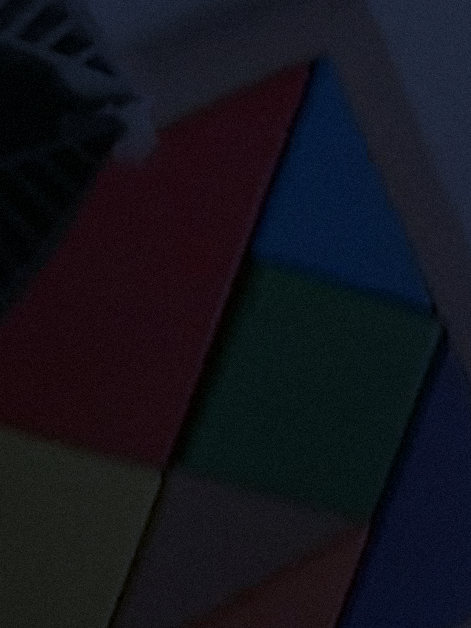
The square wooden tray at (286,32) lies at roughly 6.7 inches from the camera.
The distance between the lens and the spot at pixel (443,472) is 7.5 inches.
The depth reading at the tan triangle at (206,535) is 7.1 inches.
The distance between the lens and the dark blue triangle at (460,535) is 7.6 inches.
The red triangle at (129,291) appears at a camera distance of 6.7 inches.
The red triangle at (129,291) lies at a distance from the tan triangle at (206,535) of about 1.6 inches.
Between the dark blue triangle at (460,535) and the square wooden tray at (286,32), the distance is 3.6 inches.
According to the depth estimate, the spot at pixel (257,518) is 7.2 inches from the camera.
